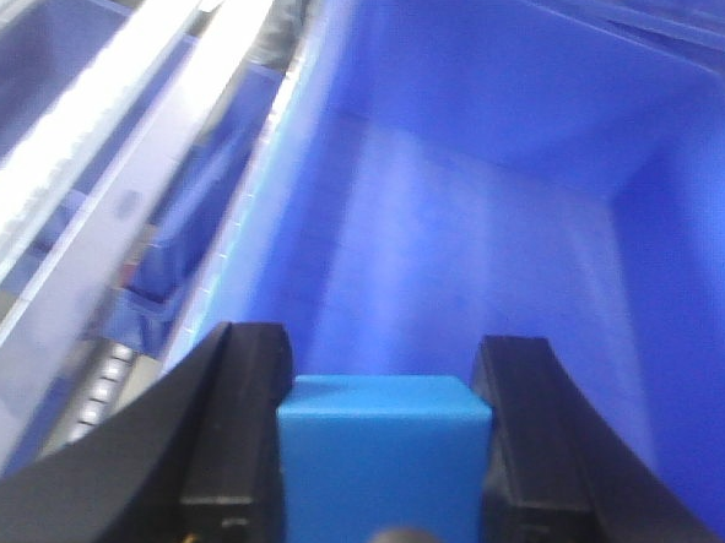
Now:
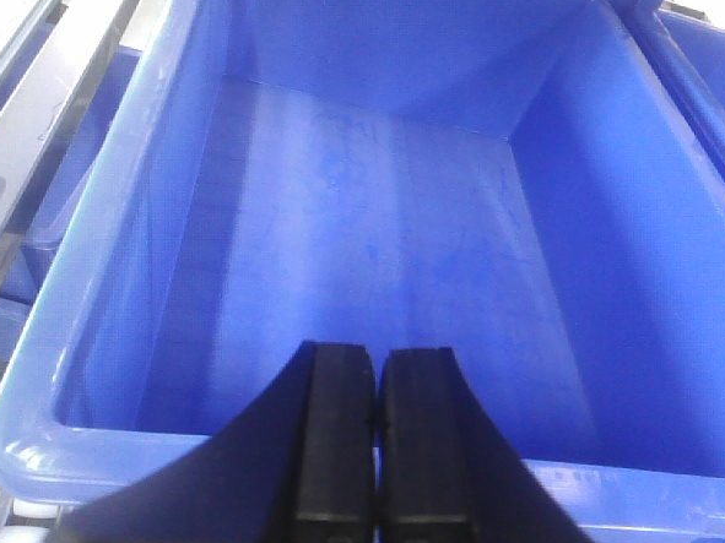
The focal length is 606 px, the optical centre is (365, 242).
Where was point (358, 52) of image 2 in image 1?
[470, 102]
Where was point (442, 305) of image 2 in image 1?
hidden
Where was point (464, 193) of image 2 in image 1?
[556, 252]
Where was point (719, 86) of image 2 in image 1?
out of view
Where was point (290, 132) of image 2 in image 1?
[393, 172]
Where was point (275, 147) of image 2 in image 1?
[378, 186]
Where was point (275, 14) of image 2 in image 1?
[396, 59]
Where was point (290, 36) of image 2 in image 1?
[406, 80]
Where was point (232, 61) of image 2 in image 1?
[348, 98]
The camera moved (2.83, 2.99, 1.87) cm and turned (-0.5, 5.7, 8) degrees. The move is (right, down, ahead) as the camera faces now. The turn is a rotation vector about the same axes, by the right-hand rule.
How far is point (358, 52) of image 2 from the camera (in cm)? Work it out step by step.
Same point in image 1: (470, 102)
Lens distortion: small
Corrected for the turn = (470, 102) rotated by (0.5, -5.7, -8) degrees = (389, 89)
Shift in y = 89 - 52 = 37 px
Pixels from centre = 89 - 242 = -153 px
Depth = (focal length · move down - pixels from centre · move ahead) / shift = (606 · 2.99 - (-153) · 1.87) / 37 = (1811.94 - (-286.11)) / 37 = 2098.05 / 37 = 56.7 cm
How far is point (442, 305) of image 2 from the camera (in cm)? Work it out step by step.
Same point in image 1: hidden, so can't triangulate
Depth by eye ≈ 46.4 cm
